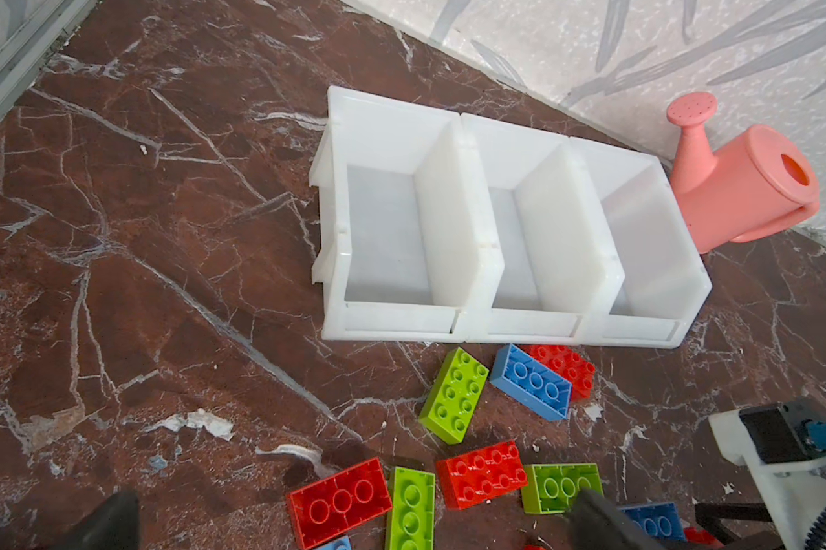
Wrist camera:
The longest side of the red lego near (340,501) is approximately seven centimetres.
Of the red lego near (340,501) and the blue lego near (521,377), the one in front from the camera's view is the red lego.
